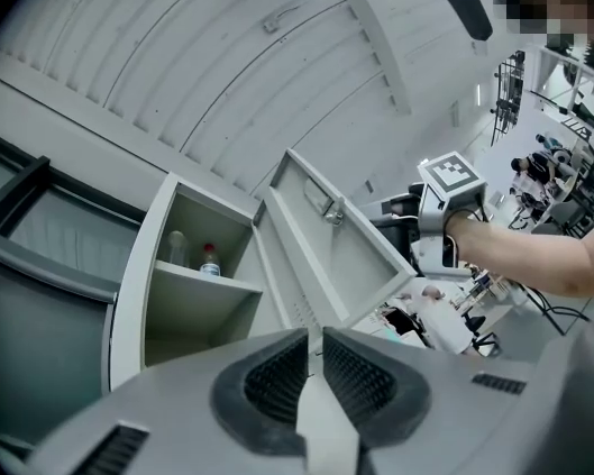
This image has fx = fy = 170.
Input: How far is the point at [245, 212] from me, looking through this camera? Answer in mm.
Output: 532
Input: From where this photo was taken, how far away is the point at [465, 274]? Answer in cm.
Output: 12.8
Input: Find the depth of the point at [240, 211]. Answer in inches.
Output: 20.2
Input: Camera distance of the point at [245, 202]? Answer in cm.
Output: 153.0
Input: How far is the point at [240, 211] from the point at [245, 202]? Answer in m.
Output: 1.086
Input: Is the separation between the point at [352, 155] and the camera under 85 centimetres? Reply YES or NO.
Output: NO
